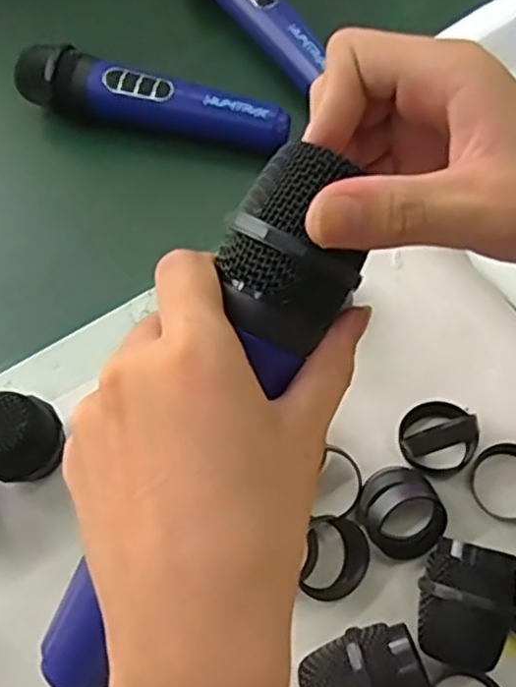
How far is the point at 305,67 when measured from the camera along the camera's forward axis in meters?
0.515

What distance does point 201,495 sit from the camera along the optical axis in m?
0.181

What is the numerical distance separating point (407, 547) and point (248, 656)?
0.715 ft

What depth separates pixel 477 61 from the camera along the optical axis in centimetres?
22.5

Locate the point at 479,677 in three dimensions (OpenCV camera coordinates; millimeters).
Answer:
(114, 172, 346)

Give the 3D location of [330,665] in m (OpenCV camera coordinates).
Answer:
(0.035, 0.154, 0.323)

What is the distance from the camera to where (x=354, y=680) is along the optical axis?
31.2 cm

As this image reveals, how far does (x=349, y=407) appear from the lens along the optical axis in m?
0.418

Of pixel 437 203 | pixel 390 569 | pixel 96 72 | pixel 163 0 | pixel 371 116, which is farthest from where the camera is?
pixel 163 0

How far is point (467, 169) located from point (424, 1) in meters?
0.465

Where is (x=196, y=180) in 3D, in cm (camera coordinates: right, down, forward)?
(-4.9, -13.0, 55.8)

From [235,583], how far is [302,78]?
431mm

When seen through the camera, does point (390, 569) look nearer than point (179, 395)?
No

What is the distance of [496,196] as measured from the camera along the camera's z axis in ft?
0.692

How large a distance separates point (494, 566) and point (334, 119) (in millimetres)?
231

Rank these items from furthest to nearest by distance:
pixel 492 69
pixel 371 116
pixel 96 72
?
pixel 96 72, pixel 371 116, pixel 492 69

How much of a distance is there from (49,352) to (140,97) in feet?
0.636

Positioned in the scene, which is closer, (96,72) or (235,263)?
(235,263)

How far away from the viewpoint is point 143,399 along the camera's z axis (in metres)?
0.192

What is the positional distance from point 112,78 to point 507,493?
1.271 ft

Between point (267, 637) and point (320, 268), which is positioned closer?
point (267, 637)

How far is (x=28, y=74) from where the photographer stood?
511 millimetres

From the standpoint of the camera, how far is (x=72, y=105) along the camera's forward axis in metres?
0.516
